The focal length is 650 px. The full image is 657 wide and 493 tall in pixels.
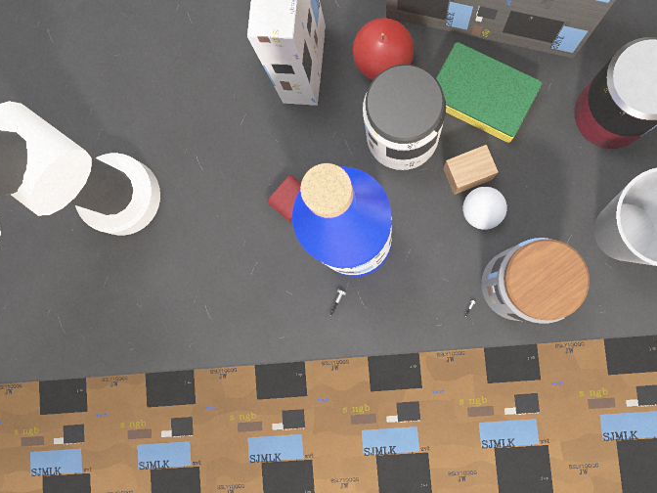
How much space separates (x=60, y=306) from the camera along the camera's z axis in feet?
2.30

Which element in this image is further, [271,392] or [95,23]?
[271,392]

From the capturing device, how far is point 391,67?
572 mm

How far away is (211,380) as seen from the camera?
162.6 cm

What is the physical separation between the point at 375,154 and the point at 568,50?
8.78 inches

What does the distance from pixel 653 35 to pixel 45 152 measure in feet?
1.96

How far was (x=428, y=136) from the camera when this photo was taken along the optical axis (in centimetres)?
58.0

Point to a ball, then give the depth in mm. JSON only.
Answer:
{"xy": [484, 207], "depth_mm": 625}

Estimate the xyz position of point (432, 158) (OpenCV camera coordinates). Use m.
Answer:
(0.109, -0.092, 0.677)

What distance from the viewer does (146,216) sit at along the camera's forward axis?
679 mm

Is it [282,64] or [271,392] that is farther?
[271,392]

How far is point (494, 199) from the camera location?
0.63 metres

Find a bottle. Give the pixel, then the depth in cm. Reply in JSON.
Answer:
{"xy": [343, 219], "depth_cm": 41.7}

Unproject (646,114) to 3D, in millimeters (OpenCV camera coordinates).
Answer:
(273, -113, 553)

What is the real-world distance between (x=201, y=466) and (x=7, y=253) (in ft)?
3.43

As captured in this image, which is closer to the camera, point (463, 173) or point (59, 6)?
point (463, 173)

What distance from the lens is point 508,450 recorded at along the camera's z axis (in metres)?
1.54

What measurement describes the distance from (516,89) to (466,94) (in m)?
0.05

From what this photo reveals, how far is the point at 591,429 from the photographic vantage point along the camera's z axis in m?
1.53

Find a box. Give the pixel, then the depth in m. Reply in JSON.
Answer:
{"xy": [289, 46], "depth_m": 0.538}

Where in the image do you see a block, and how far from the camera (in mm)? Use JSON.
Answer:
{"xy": [470, 169], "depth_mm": 634}
